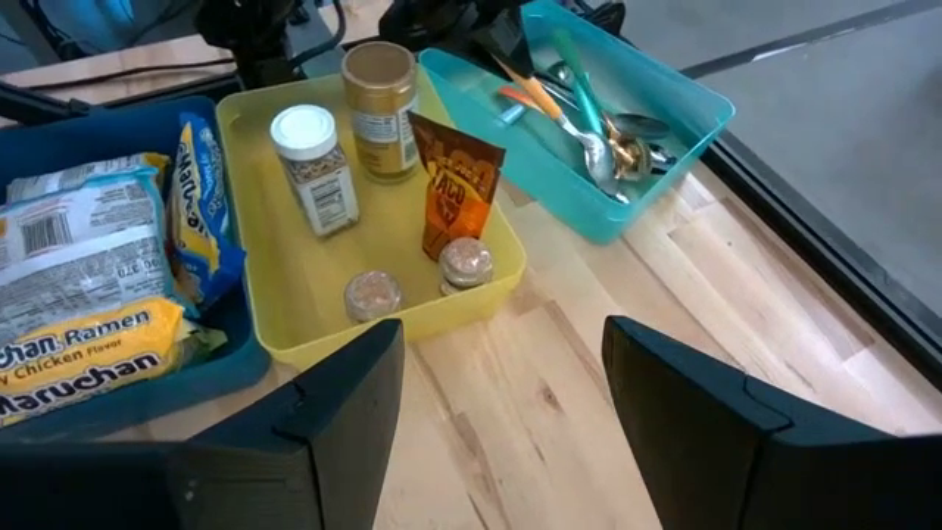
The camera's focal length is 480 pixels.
If you listed the objects in the order a Hebrew reader scans a line, which comes last, the brown packet at (462, 161) or the white-capped jar at (302, 131)?
=> The white-capped jar
Which direction, right or left, do you sweep the white-capped jar at (302, 131) to get it closer to the gripper, as the camera sees it?
=> Right
In which direction, right or left, would the yellow tray at (302, 265) travel across the frame if it were taken away from the middle?
=> Left
